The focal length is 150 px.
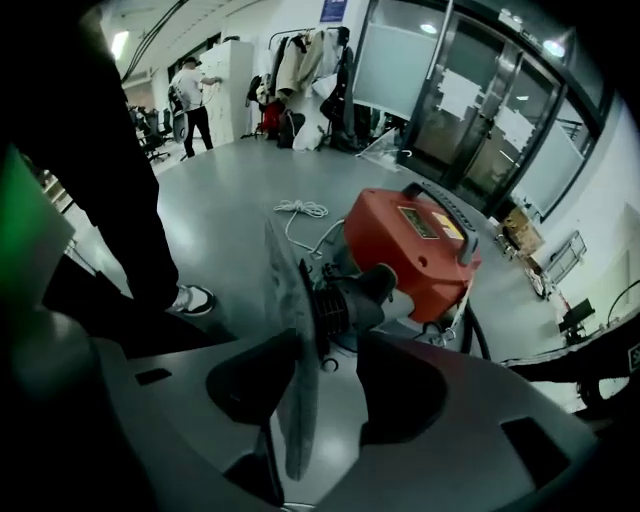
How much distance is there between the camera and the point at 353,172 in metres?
1.350

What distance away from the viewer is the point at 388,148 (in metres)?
1.593

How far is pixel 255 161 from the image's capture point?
1255mm

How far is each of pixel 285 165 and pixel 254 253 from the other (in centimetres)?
101.9

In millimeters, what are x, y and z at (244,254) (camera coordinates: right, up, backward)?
(-349, 4, -638)

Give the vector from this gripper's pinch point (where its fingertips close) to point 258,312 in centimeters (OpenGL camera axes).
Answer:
(-22.2, -15.3, -39.6)

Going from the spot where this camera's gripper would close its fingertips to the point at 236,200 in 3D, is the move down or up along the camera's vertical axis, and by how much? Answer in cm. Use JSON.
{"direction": "up", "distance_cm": 40.3}

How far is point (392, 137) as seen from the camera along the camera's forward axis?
4.831ft

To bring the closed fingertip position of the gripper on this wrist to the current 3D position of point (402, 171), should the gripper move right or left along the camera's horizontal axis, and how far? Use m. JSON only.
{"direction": "right", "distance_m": 1.077}

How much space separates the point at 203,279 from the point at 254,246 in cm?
26.7

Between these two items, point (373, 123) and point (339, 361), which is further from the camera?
point (373, 123)

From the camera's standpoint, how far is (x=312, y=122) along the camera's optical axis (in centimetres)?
144.2

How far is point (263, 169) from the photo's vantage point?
1.159 metres

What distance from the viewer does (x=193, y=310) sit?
1.366ft

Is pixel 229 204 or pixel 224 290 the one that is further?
pixel 229 204

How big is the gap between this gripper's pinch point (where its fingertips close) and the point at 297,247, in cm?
60.7

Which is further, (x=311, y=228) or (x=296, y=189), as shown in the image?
(x=296, y=189)

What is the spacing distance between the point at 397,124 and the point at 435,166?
0.848m

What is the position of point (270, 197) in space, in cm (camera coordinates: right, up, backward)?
(-33.4, 37.6, -91.8)

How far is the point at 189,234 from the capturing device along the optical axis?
653mm

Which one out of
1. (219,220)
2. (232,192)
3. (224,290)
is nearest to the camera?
(224,290)

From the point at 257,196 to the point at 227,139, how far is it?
204.5 cm

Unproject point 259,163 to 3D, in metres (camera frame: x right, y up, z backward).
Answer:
(-0.586, 0.864, -1.235)

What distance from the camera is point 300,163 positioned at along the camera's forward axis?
131.3cm

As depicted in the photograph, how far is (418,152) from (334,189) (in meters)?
1.680

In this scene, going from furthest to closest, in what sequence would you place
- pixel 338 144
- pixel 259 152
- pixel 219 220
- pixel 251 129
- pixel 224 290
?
pixel 251 129 → pixel 338 144 → pixel 259 152 → pixel 219 220 → pixel 224 290

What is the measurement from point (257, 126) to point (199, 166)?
1403 millimetres
